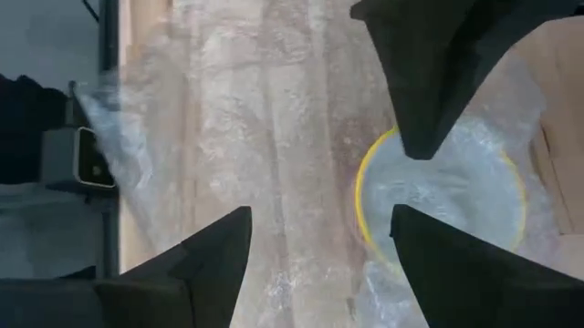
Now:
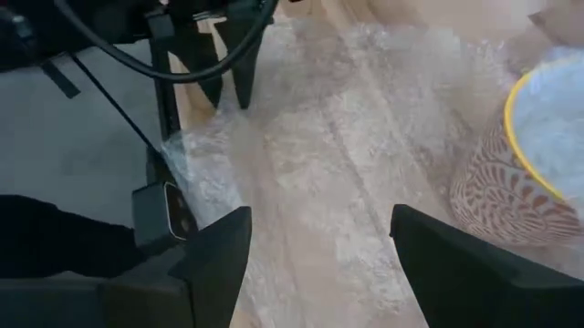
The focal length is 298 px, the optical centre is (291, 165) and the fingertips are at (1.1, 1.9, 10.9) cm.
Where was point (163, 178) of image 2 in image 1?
[79, 121]
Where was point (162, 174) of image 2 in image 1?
[79, 117]
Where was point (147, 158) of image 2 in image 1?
[69, 95]
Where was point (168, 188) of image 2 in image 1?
[82, 133]
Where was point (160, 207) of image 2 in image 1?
[70, 151]
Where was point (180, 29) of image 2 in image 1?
out of view
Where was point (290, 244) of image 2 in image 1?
[197, 212]
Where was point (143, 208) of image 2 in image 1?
[53, 149]
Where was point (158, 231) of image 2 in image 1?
[64, 175]
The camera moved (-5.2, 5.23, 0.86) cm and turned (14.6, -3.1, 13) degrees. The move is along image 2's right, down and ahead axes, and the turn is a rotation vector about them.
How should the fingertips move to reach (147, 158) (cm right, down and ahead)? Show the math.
Match in image 1: (69, 95)
Lens distortion: small
With the camera's turn undone = (69, 95) rotated by (-14.6, 3.1, -13) degrees = (93, 220)
Disparity in y = 220 - 158 = 62 px
Pixels from centre = 220 - 165 = 55 px
Depth = (focal length * move down - pixels from centre * move ahead) / disparity = (298 * 5.23 - 55 * 0.86) / 62 = (1558.54 - 47.3) / 62 = 1511.24 / 62 = 24.4 cm
Right of the camera = (x - centre x) * depth / focal length = (147 - 291) * 24.4 / 298 = -11.8 cm
Down from the camera = (y - centre y) * depth / focal length = (158 - 165) * 24.4 / 298 = -0.6 cm
From the fingertips = (right, down, depth) - fingertips = (-11.8, -0.6, 24.4) - (1.1, 1.9, 10.9) = (-12.9, -2.5, 13.5) cm
Would closing now pinch that exact spot? no
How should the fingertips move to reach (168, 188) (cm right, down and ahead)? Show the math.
Match in image 1: (82, 133)
Lens distortion: small
With the camera's turn undone = (82, 133) rotated by (-14.6, 3.1, -13) degrees = (107, 254)
Disparity in y = 254 - 188 = 66 px
Pixels from centre = 254 - 165 = 89 px
Depth = (focal length * move down - pixels from centre * move ahead) / disparity = (298 * 5.23 - 89 * 0.86) / 66 = (1558.54 - 76.54) / 66 = 1482 / 66 = 22.5 cm
Right of the camera: about -9.4 cm
Down from the camera: about 1.7 cm
From the fingertips = (right, down, depth) - fingertips = (-9.4, 1.7, 22.5) - (1.1, 1.9, 10.9) = (-10.5, -0.2, 11.6) cm
Would closing now pinch that exact spot? no
